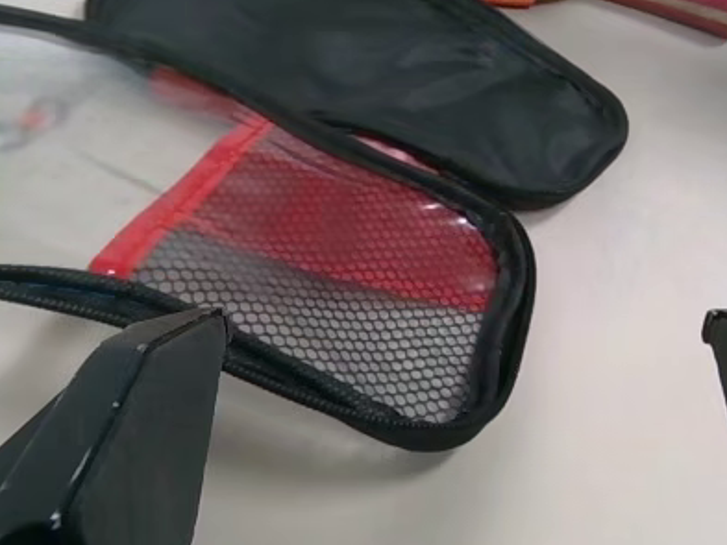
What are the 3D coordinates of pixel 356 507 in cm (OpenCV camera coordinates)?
(-0.2, 5.8, 18.1)

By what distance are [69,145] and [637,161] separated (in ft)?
0.729

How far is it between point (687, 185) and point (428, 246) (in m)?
0.128

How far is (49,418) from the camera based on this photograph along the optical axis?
7.0 cm

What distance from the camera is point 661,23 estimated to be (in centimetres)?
40.1

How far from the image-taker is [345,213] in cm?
24.2

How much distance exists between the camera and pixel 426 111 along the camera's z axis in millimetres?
301

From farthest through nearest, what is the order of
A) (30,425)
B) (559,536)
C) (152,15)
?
(152,15) > (559,536) > (30,425)

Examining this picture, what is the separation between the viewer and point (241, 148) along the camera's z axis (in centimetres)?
26.3

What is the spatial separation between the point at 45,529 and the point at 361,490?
0.435 feet

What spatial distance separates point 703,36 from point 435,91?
185 mm

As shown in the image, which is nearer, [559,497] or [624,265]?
[559,497]

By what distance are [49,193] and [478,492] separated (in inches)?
6.53

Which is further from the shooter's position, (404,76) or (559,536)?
(404,76)

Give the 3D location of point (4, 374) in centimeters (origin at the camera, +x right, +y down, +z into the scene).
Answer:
(-9.7, 2.8, 20.4)

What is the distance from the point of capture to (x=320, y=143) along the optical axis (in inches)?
10.52

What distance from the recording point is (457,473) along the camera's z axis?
0.189 metres

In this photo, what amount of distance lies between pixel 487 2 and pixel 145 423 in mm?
373

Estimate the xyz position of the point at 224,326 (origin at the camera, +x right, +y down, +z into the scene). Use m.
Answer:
(-0.020, 0.008, 0.110)

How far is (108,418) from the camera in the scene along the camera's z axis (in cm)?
6.9

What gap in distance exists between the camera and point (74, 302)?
0.566 ft

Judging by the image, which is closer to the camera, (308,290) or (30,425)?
(30,425)

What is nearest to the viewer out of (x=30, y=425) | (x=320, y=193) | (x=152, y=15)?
(x=30, y=425)
